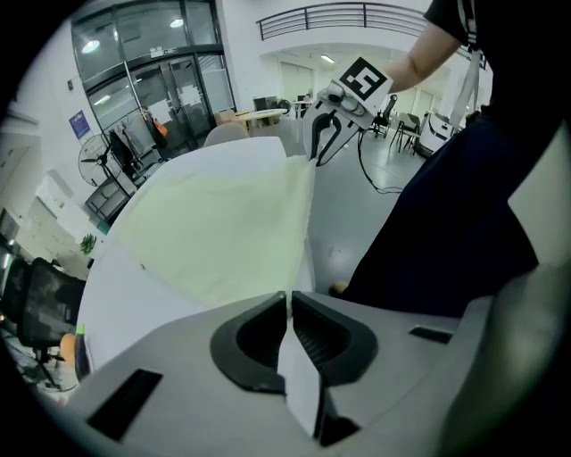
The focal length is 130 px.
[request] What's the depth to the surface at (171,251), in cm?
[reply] Looks like 20.5 centimetres.
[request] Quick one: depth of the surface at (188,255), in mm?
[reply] Close to 200 millimetres.
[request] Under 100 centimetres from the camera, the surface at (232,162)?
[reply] Yes.
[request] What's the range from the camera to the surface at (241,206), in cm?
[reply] Looks like 25.2 centimetres.
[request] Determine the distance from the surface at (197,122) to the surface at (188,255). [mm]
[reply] Around 4217 millimetres.
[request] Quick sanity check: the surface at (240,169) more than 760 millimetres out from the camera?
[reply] No.
